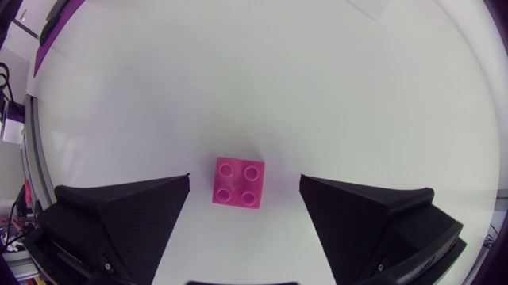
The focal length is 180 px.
Query: How far does the brick located at (239, 182) lie from the point of view of this shot?
Result: Looks like 11.3 centimetres.
Query: For my lab report, what is the width of the brick located at (239, 182)?
Result: I'd put it at 3.2 centimetres.
